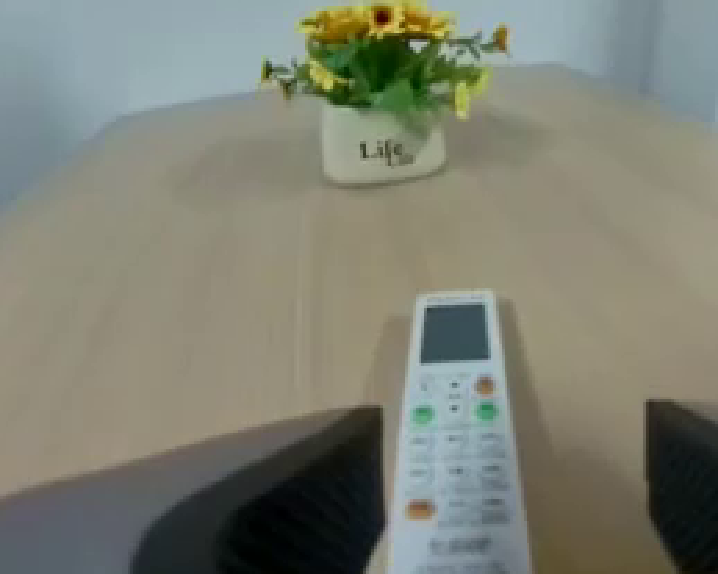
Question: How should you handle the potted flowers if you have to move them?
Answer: Grip the pot gently by its sides and keep it upright so the flowers aren't crushed.

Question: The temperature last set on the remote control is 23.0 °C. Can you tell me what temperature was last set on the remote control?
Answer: 23.0 °C

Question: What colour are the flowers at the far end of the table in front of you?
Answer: Yellow and orange

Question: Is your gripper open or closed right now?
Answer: Open

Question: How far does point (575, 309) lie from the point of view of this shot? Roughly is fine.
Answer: 9 inches from the camera.

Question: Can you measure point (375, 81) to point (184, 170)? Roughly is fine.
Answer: The distance is about 11 inches.

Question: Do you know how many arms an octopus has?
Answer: Eight

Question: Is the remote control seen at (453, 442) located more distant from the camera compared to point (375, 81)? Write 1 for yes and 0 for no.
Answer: 0

